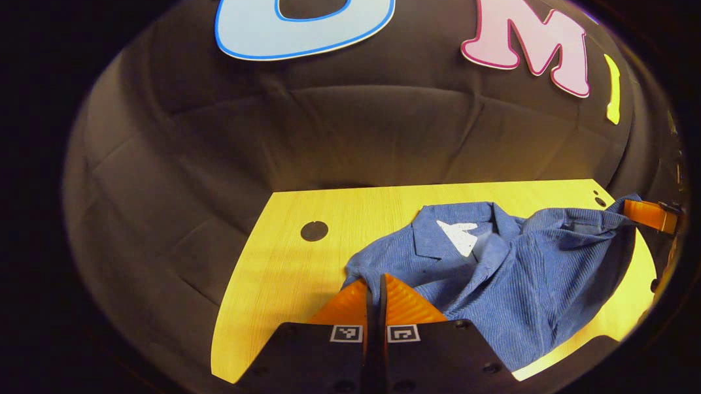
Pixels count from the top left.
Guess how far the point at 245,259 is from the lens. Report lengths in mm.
370 millimetres
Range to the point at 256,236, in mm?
421 millimetres
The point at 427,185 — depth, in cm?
49.1 centimetres
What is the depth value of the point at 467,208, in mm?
386 millimetres
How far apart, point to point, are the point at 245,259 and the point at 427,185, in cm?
45.8 centimetres
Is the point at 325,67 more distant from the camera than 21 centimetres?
Yes
